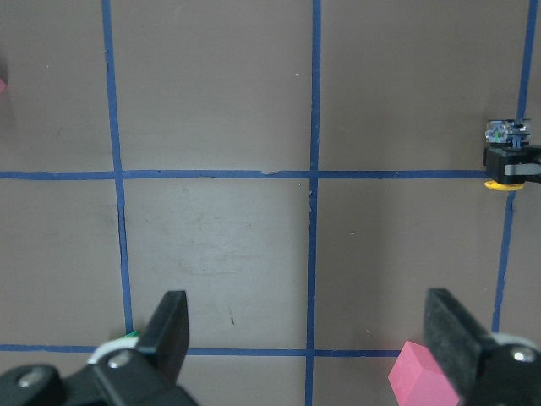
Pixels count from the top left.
the depth at the spot at column 110, row 182, in centimetres? No need to be exact. Digits only.
48

Determine the distance from the button at pixel column 505, row 165 to the spot at column 367, row 244. (in centimetres) No need to be exact. Digits only.
18

What's the depth to the button at pixel column 505, row 165, in centimetres? No need to be exact. Digits only.
42

Camera-to-spot at column 497, row 254 range, in centimetres? No need to be exact. Digits only.
49

Find the distance between the spot at column 101, row 131 and the camera. (in centimetres) No need to be exact. Digits only.
47

Range to the spot at column 367, row 244, in centimetres? No need to be exact. Digits only.
49

Distance, the spot at column 110, row 182 to the spot at column 491, row 61, in centimetres? No need to be exact. Digits only.
47

Need depth of the spot at column 208, row 165 from the camera. (in centimetres) No need to be exact. Digits only.
48

